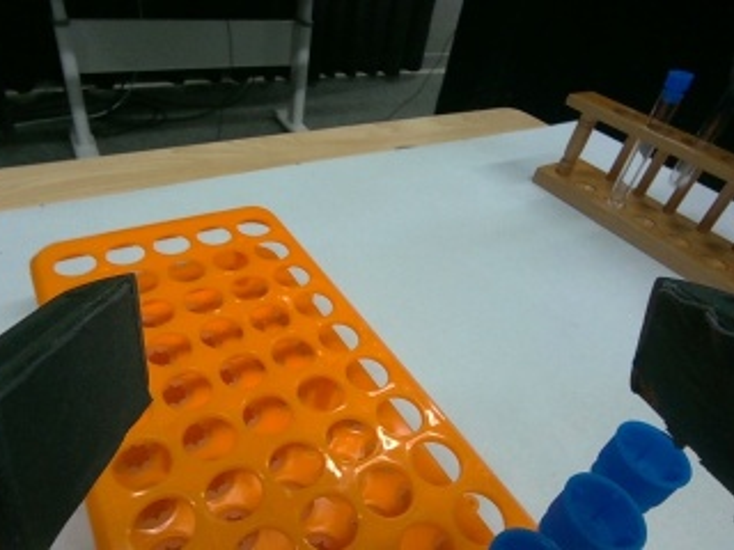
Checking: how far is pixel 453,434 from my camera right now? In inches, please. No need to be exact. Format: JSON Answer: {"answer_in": 8}
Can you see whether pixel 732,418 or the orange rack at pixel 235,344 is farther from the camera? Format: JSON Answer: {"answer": "orange rack at pixel 235,344"}
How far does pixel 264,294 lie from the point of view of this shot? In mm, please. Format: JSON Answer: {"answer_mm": 237}
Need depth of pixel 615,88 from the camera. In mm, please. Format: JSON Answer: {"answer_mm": 1111}
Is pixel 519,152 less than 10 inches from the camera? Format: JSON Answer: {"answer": false}
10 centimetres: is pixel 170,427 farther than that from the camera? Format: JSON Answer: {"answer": true}
